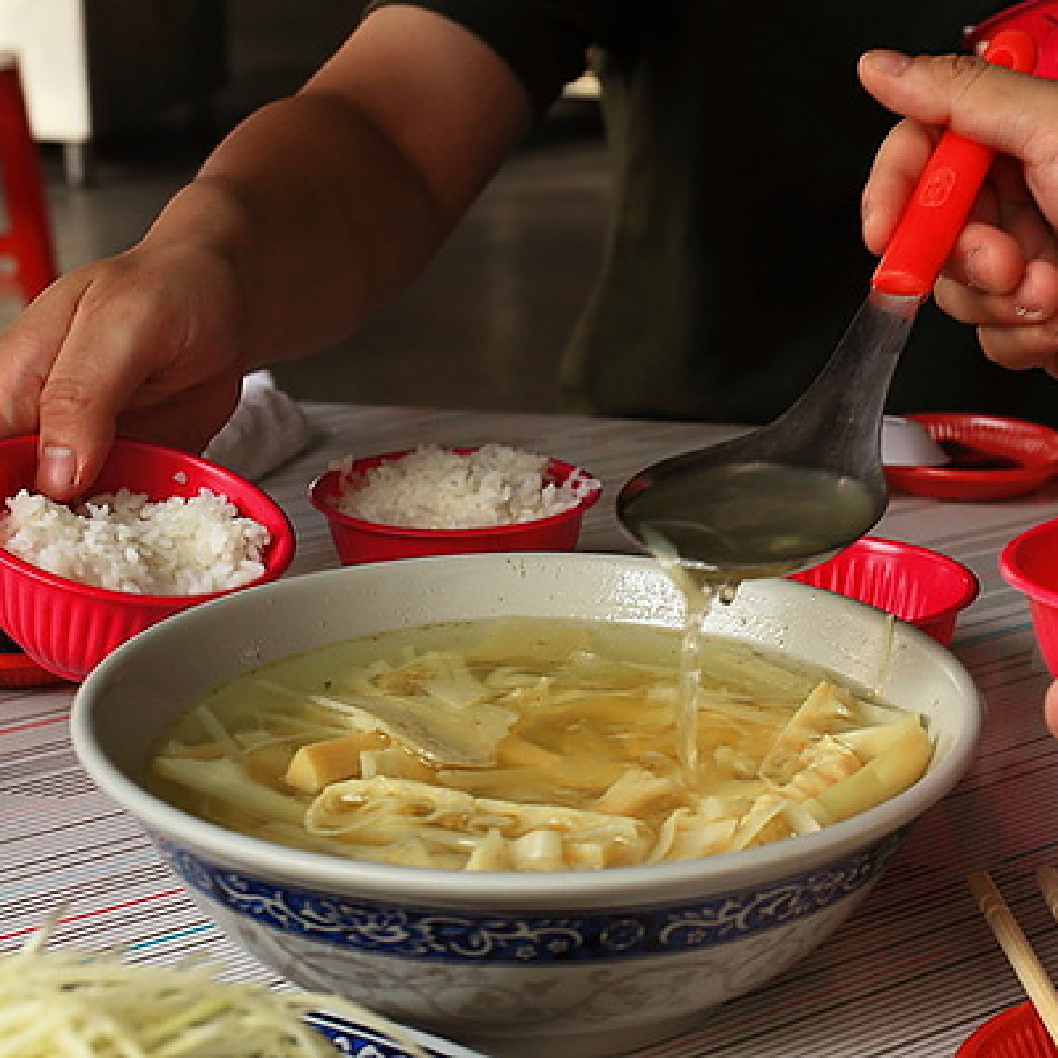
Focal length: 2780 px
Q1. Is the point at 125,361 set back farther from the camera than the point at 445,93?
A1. No

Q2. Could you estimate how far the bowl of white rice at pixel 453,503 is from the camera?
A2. Depth: 38.1 inches.

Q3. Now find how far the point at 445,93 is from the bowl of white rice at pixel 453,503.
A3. That's roughly 14.1 inches.

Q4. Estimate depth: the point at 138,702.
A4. Depth: 29.2 inches.

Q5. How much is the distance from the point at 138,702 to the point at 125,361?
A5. Straight line: 9.7 inches.

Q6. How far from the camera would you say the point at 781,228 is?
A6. 55.4 inches.

